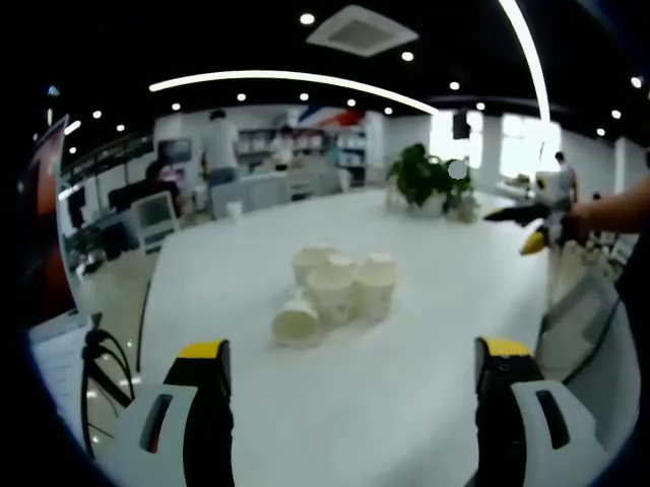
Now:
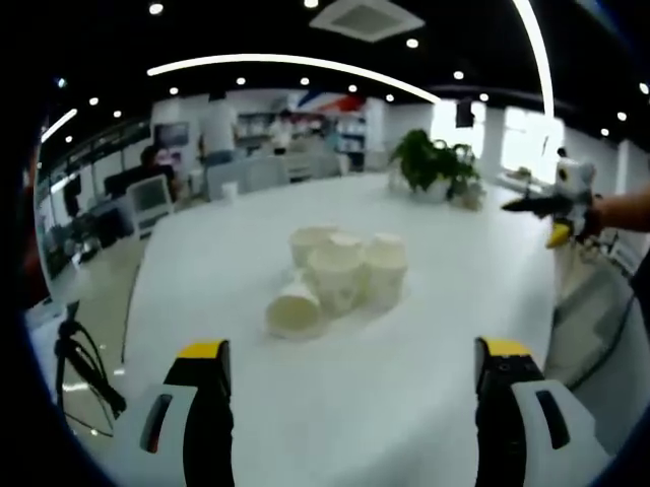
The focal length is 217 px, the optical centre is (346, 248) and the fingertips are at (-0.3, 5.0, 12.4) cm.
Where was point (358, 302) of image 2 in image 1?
[353, 315]
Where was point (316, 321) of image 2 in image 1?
[315, 331]
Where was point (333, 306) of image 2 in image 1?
[331, 319]
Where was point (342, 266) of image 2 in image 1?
[338, 284]
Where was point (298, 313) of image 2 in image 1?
[300, 325]
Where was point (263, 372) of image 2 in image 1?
[269, 376]
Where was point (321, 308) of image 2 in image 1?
[320, 321]
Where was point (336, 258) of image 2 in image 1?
[333, 277]
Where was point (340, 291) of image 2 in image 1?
[337, 306]
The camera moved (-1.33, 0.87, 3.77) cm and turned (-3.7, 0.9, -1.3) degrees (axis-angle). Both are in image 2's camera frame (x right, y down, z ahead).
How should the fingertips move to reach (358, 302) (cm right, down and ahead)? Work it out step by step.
In image 1: (353, 315)
Lens distortion: too large to triangulate
Depth ≈ 32.4 cm
Right of the camera = (x - centre x) × depth / focal length = (358 - 346) × 32.4 / 217 = 1.8 cm
Down from the camera = (y - centre y) × depth / focal length = (302 - 248) × 32.4 / 217 = 8.1 cm
Offset = (right, down, depth) - fingertips = (1.8, 8.1, 32.4) - (-0.3, 5.0, 12.4) = (2.1, 3.1, 20.0) cm
If I closed now, would that point be between the fingertips? no
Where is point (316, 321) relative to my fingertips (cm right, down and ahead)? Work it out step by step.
In image 1: (315, 331)
Lens distortion: small
Without the rotation = (315, 331) rotated by (3.7, -0.9, 1.3) degrees = (311, 315)
Shift in y = 315 - 321 = -6 px, too small to triangulate
Depth ≈ 26.7 cm
Right of the camera ≈ -3.8 cm
Down from the camera ≈ 9.3 cm
Offset = (right, down, depth) - fingertips = (-3.8, 9.3, 26.7) - (-0.3, 5.0, 12.4) = (-3.5, 4.3, 14.3) cm
If I closed now, would that point be between the fingertips? no
